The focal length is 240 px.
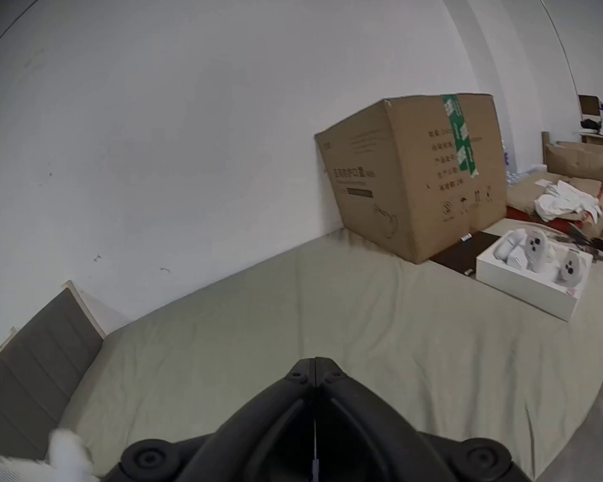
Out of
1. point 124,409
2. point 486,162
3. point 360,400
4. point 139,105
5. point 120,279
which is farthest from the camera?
point 120,279

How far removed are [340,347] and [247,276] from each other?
65.6 centimetres

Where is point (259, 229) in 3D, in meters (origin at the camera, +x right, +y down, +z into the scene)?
(-0.202, -0.055, 1.149)

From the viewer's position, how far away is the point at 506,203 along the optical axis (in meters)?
0.738

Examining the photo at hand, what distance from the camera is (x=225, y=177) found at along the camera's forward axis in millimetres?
1053

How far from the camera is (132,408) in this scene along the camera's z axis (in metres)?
0.449

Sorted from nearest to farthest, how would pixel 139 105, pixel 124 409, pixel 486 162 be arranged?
1. pixel 124 409
2. pixel 486 162
3. pixel 139 105

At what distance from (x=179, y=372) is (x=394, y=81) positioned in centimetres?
165.1

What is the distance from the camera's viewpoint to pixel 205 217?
42.10 inches

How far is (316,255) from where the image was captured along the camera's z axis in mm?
1001

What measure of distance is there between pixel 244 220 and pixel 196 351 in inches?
25.71

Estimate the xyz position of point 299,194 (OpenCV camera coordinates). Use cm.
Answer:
(-1.1, -22.7, 116.3)

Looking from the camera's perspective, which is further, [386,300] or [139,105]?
[139,105]

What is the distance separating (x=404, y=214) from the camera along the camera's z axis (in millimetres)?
670

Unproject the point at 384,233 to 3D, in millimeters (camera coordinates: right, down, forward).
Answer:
(301, -30, 831)

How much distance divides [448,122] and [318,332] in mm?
719

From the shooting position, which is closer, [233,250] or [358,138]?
[358,138]

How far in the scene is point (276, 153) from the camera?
1.087 meters

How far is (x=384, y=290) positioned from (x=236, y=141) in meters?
0.895

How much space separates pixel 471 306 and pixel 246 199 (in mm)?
984

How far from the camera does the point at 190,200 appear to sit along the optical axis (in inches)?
40.69

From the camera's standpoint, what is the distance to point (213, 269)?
3.707 feet

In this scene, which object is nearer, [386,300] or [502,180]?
[386,300]
